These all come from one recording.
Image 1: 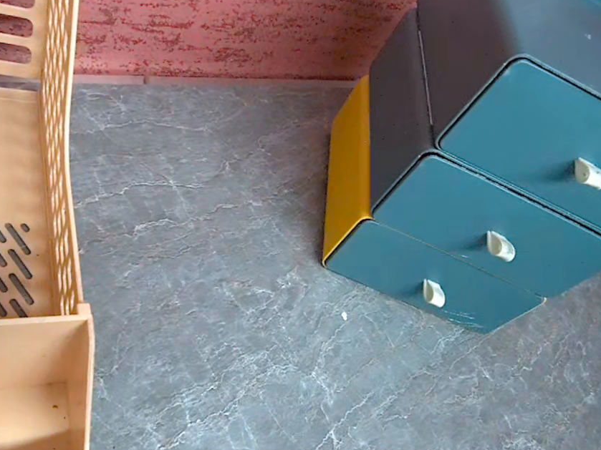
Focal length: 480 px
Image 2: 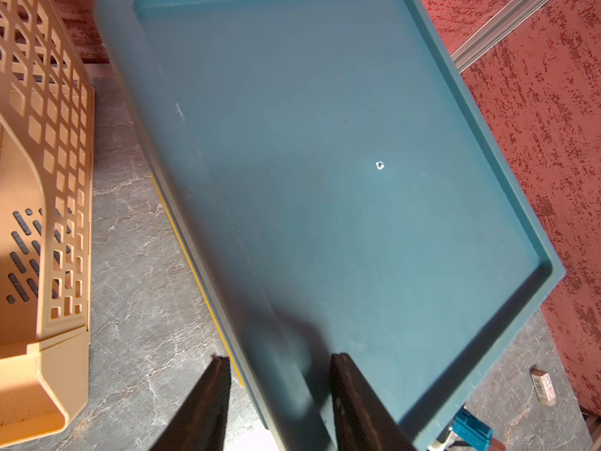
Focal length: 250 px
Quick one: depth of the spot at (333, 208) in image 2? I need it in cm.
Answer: 11.5
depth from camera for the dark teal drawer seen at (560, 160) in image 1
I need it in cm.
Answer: 36.1
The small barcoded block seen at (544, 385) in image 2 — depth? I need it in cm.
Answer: 46.0
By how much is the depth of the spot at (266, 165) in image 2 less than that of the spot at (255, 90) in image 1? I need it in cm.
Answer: 46.7
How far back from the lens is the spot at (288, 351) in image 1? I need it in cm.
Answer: 39.1
